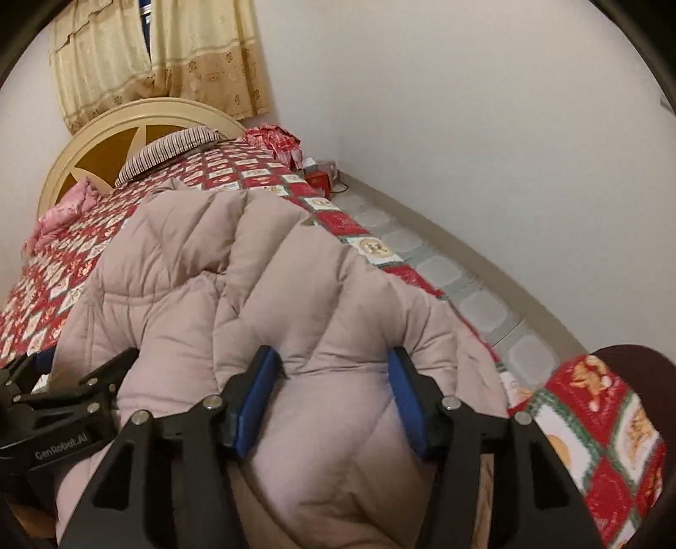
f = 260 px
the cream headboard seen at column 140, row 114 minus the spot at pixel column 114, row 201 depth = 23.2 centimetres.
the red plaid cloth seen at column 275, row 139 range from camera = 131.1 centimetres.
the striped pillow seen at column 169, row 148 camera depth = 104.1 centimetres.
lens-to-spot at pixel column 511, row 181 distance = 73.2 centimetres.
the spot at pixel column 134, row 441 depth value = 4.6 centimetres.
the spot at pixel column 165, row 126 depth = 117.2 centimetres.
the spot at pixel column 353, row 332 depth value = 10.6 centimetres.
